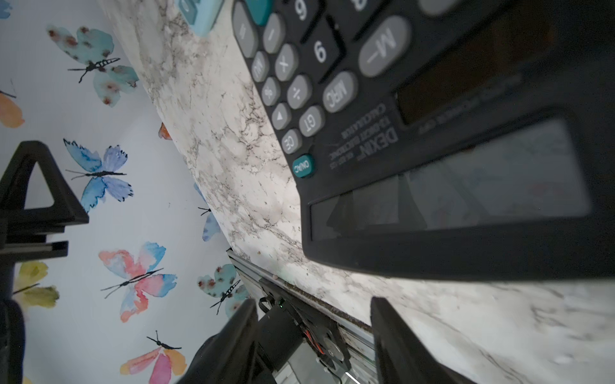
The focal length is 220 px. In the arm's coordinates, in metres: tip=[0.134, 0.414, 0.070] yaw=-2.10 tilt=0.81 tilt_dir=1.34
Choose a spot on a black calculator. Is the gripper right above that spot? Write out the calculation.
Black calculator: pixel (440, 108)
Where the gripper would land: (386, 229)
Gap right in the picture: about 0.012 m
Gap up in the picture: about 0.078 m
Picture right, in the arm's axes = (cos(yaw), sin(yaw)) = (cos(-2.10), sin(-2.10)) = (-0.505, -0.863)
Picture up, in the arm's axes = (-sin(yaw), cos(yaw)) = (0.863, -0.505)
Move = gap right * picture right + gap up * picture up = 0.012 * (-0.505, -0.863) + 0.078 * (0.863, -0.505) = (0.061, -0.050) m
New position = tip + move = (0.134, 0.414) + (0.061, -0.050) = (0.195, 0.364) m
Length of the move = sqrt(0.061^2 + (-0.050)^2) = 0.079 m
Lined up (within 0.02 m)? 0.079 >= 0.02, so no
